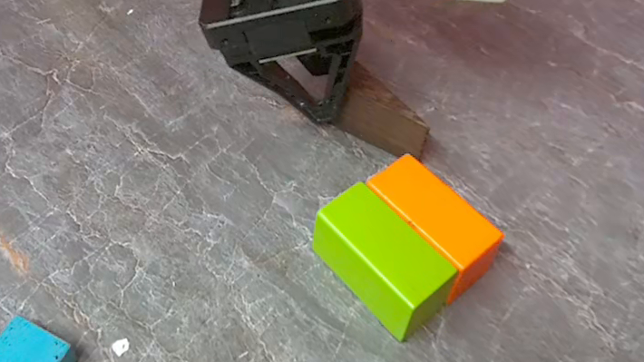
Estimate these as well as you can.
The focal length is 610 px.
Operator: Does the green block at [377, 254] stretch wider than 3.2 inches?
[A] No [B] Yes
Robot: A
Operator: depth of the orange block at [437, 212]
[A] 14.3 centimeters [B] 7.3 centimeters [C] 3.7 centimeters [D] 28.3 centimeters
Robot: D
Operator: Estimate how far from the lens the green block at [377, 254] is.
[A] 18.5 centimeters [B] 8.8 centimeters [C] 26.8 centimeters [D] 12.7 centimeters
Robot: C
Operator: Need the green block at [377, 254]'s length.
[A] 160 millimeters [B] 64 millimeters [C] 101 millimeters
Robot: B
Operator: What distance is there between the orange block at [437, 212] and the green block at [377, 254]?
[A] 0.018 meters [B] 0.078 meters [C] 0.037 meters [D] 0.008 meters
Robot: C
